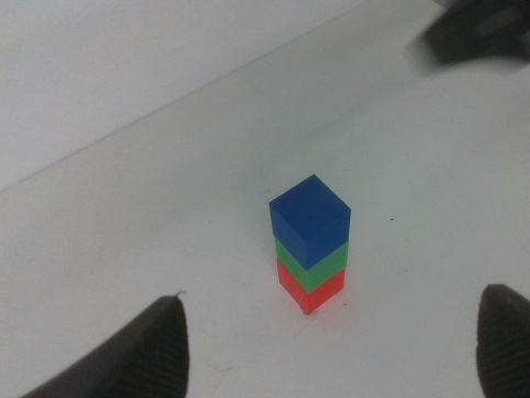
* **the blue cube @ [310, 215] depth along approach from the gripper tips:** 29 centimeters
